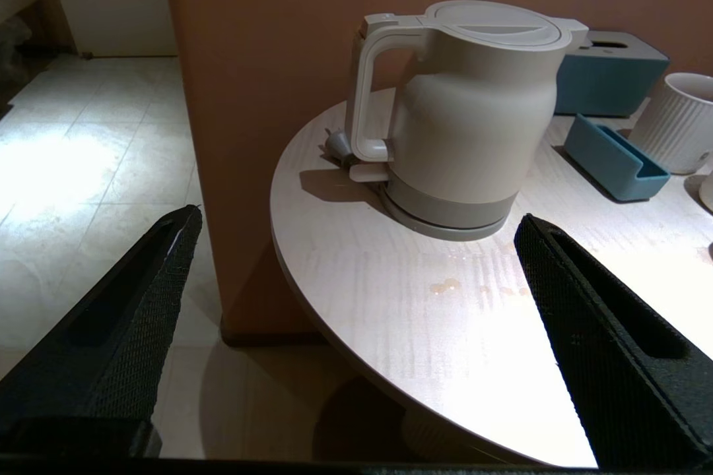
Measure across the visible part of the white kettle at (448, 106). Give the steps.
Actual size ~ 16.8 cm
Endpoints: (352, 66), (539, 144)
Apparent size = sqrt((539 - 352)**2 + (144 - 66)**2) = 203 px
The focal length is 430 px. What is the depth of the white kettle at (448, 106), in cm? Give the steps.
Distance = focal length * actual size / apparent size = 430 * 16.8 / 203 = 35.6 cm
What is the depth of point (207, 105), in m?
0.626
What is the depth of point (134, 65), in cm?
164.9
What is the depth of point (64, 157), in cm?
118.1
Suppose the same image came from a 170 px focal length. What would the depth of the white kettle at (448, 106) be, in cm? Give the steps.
Distance = focal length * actual size / apparent size = 170 * 16.8 / 203 = 14.1 cm
